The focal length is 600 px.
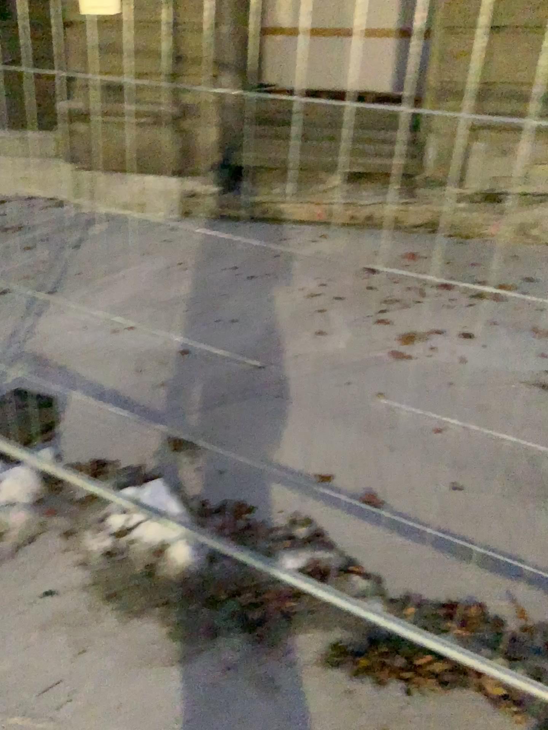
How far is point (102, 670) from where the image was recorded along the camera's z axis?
1592 mm

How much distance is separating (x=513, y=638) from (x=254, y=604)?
767 millimetres

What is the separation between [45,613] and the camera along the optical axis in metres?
1.75

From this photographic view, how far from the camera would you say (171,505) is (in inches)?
85.7

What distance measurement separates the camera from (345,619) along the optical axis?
1.79m

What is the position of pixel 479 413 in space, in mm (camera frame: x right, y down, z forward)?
(1034, 283, 3016)

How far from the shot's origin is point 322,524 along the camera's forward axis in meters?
2.18

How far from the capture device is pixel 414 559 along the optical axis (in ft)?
6.68

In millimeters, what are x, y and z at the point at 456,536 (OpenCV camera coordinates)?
(660, 643, 2164)

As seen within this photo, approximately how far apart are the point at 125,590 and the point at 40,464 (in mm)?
574

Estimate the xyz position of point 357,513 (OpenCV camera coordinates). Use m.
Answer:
(0.31, 0.58, 2.25)

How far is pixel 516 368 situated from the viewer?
3.49 metres

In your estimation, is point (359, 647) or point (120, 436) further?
point (120, 436)

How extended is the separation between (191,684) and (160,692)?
0.27 feet

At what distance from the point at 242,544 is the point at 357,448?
85cm

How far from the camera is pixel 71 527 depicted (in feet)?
6.81

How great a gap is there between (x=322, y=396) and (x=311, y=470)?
671 mm

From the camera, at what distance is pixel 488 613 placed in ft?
6.07

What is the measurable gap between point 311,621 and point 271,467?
791 mm
